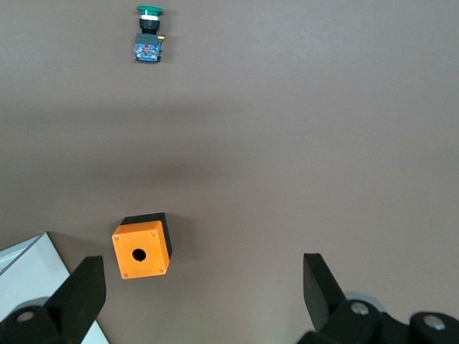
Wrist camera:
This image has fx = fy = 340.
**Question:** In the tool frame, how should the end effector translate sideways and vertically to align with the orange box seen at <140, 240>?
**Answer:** Aligning the claw with the orange box seen at <140, 240> in the tool frame takes 11.8 centimetres left and 13.8 centimetres down.

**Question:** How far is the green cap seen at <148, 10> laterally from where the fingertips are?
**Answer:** The left/right displacement of the green cap seen at <148, 10> relative to the tool tip is 9.8 centimetres left.

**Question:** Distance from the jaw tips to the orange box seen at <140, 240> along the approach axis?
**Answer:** Only counting the approach direction, the orange box seen at <140, 240> is forward of the fingertip plane by 34.0 centimetres.

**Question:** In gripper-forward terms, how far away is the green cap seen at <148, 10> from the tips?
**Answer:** Only counting the approach direction, the green cap seen at <148, 10> is forward of the fingertip plane by 34.3 centimetres.

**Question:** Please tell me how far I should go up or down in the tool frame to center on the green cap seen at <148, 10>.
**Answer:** The gripper's vertical error to the green cap seen at <148, 10>, expressed in its own frame, is 20.4 centimetres up.

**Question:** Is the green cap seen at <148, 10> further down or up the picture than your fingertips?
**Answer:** In the picture, the green cap seen at <148, 10> appears further up.

